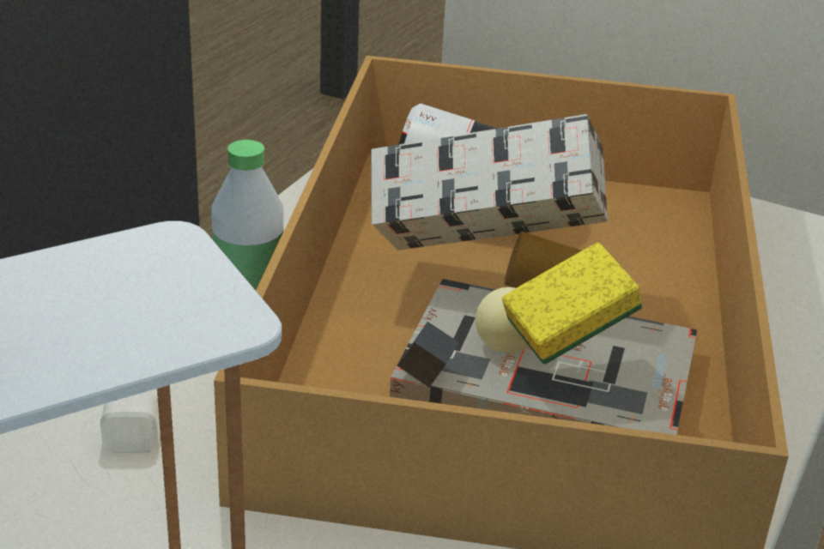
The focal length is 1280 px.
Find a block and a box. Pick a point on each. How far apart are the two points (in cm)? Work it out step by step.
Block: pixel (428, 354), depth ≈ 104.4 cm
Box: pixel (489, 184), depth ≈ 111.5 cm
Gap across the image ≈ 15.4 cm
Depth gap = 111.5 - 104.4 = 7.1 cm
Straight-line distance = √(gap across the image² + depth gap²) = √(15.4² + 7.1²) = 17.0 cm
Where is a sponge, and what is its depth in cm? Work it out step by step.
Location: (572, 303)
Edge pixels: (519, 333), (625, 271)
Size in pixels = √((625 - 519)² + (333 - 271)²) = 123 px
True size ≈ 9.9 cm
Distance = focal length × true size / size in pixels = 1280 × 9.9 / 123 = 103.0 cm
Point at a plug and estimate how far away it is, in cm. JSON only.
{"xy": [130, 424], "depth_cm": 99.9}
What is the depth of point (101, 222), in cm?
165.0
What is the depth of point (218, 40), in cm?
397.3
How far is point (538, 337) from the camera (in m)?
1.01
